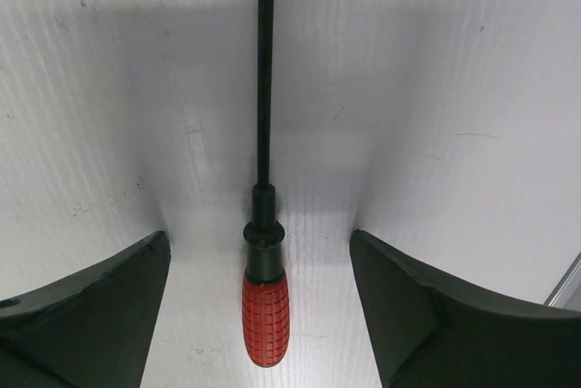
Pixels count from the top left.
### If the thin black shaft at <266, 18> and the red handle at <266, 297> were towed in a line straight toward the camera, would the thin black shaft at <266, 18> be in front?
yes

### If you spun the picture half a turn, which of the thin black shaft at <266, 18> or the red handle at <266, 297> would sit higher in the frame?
the red handle

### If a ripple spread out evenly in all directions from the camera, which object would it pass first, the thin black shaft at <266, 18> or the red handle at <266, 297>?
the thin black shaft

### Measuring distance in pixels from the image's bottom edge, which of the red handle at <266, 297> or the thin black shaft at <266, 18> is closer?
the red handle

